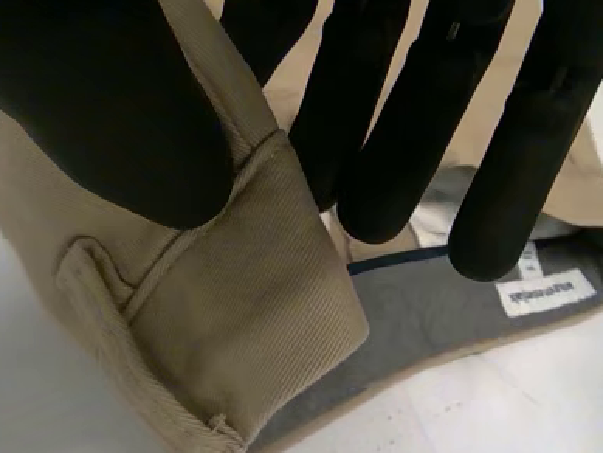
Let me know the depth of the point at (x=464, y=428). [cm] Round it.
Answer: About 24 cm.
Let me know the depth of the point at (x=396, y=180). [cm] Round it.
Answer: About 13 cm.
Let me know the depth of the point at (x=16, y=396). [cm] Round it.
Answer: About 15 cm.
Let me know the depth of the point at (x=462, y=69). [cm] Round it.
Answer: About 13 cm.
Let me know the depth of the point at (x=39, y=312). [cm] Round it.
Answer: About 16 cm.
Let me know the depth of the point at (x=433, y=124). [cm] Round it.
Answer: About 13 cm.
